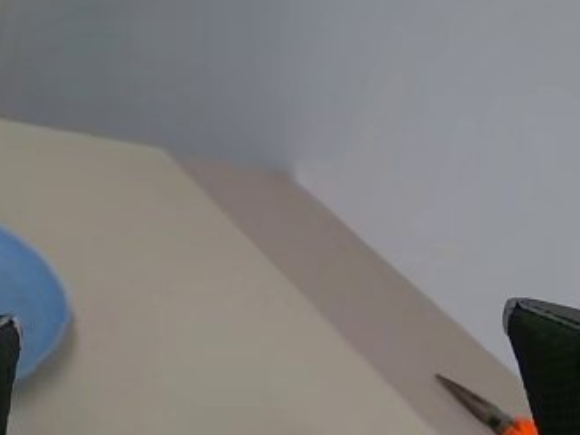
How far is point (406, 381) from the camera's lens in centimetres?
57.1

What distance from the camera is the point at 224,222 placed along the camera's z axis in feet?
2.288

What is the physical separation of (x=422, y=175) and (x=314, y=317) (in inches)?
9.73

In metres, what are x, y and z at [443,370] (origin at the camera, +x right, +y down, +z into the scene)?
(0.133, 0.135, 0.622)

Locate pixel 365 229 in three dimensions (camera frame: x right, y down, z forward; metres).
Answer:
(0.085, 0.016, 0.820)

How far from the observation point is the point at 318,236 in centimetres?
78.0

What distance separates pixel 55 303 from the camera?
0.416 metres

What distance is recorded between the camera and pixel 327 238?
78.7 centimetres

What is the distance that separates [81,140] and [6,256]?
0.995 ft

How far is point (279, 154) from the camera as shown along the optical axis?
2.995 feet

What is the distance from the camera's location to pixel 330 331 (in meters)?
0.587

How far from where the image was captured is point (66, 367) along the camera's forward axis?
0.393m

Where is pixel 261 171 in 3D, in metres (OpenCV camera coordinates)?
(-0.037, -0.056, 0.890)

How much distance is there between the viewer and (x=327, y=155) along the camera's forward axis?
86.2 cm
